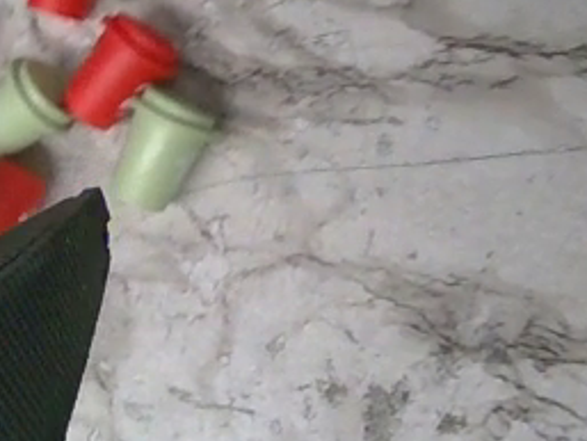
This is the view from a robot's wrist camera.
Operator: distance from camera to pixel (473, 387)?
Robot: ~35 cm
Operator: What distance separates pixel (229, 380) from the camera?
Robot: ~37 cm
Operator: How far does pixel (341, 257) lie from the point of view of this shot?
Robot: ~36 cm
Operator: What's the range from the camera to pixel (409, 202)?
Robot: ~36 cm
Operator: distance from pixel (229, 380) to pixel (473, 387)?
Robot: ~10 cm
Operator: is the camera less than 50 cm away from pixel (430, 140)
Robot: yes
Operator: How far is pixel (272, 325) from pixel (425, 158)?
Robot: ~9 cm
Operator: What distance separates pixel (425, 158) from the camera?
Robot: ~36 cm
